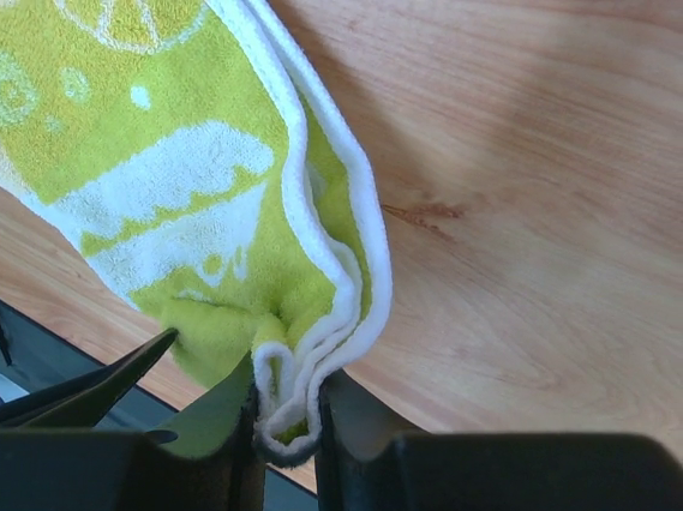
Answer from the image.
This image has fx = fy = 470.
<question>Is the yellow-green towel at (169, 131) to the gripper's left or to its right?</question>
<answer>left</answer>
<question>With 22 millimeters more along my pointing direction, would I still be short of the yellow-green towel at (169, 131)? Return a boolean.</question>
<answer>true</answer>
